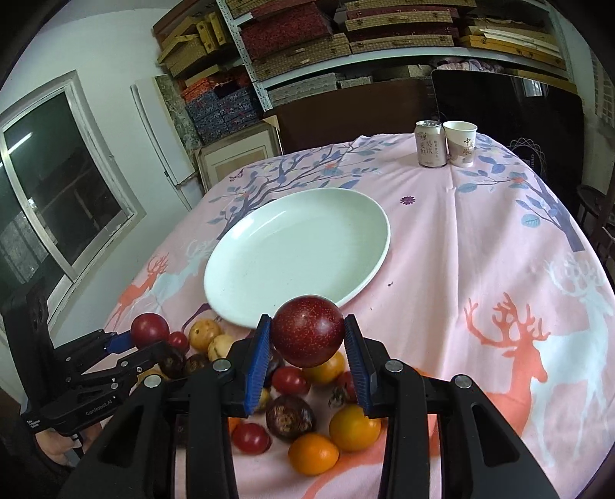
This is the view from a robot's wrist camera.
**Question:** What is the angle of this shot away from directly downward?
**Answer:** 52°

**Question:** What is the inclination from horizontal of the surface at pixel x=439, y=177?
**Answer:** 0°

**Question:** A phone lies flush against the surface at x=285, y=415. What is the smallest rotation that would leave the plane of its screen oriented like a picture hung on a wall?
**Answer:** 75°

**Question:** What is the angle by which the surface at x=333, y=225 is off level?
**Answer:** 8°

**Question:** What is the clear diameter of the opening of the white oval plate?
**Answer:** 24.3 cm

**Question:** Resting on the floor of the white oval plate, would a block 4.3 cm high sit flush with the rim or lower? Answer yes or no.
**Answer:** no

